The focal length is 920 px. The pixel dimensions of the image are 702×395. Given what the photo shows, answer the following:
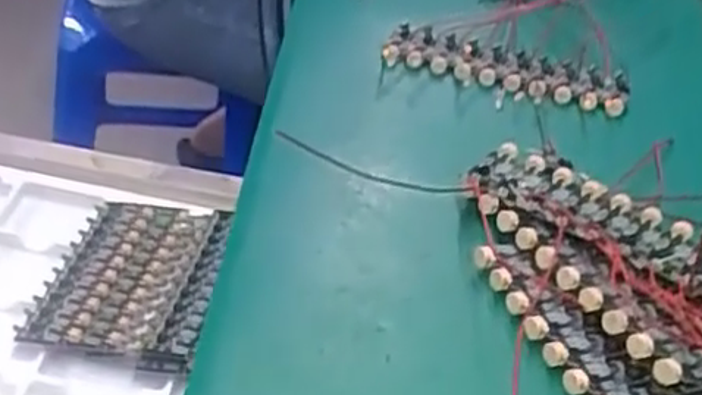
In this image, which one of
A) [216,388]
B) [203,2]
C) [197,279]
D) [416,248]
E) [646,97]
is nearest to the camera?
[216,388]

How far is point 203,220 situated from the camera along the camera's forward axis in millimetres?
717

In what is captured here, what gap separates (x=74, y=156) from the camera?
772mm

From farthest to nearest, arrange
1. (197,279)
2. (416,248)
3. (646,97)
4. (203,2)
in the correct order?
1. (203,2)
2. (197,279)
3. (646,97)
4. (416,248)

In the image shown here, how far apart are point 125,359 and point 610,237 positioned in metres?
0.33

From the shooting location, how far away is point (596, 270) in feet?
1.39

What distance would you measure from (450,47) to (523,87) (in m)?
0.06

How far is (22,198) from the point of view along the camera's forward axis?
73.2 cm

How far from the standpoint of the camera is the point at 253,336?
0.39 m

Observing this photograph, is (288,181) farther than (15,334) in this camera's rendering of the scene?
No

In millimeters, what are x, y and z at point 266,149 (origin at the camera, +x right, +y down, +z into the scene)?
(-42, -24, 456)

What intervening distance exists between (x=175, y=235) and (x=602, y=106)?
0.33 metres

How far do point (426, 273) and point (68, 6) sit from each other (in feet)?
3.28

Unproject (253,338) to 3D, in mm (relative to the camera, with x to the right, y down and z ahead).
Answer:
(-42, 60, 389)

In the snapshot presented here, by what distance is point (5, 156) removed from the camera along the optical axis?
75.4cm

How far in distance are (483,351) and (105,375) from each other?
0.30 meters

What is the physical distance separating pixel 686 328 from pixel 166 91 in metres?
0.98

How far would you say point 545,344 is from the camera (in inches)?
15.27

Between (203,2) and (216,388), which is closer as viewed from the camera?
(216,388)

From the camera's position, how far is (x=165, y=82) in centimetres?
124.7

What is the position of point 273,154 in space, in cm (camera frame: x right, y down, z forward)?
(-3.8, -2.1, 45.2)

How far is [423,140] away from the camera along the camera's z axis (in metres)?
0.56

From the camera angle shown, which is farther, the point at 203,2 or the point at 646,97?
the point at 203,2
